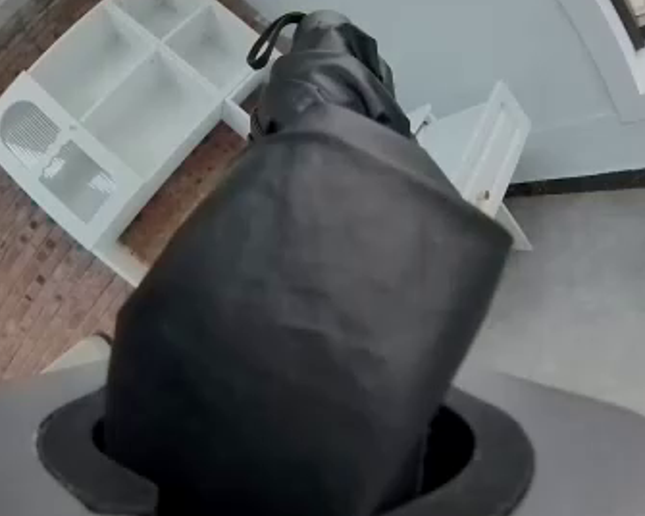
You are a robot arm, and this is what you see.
For the spot at pixel <428, 14> and the spot at pixel <31, 289>, which is farther from the camera?
the spot at pixel <31, 289>
Range to the spot at pixel <280, 239>?
8.2 centimeters
In this image, which is closer: the spot at pixel <291, 293> or the spot at pixel <528, 176>?
the spot at pixel <291, 293>
How far into the scene is the spot at pixel <439, 12>, counting from the camera?
74.5 centimeters
What's the distance from my viewpoint to the spot at pixel <393, 376>?
8.0 centimeters
How far off is the spot at pixel <439, 12> from the spot at pixel <280, 239>?
112.1 centimeters
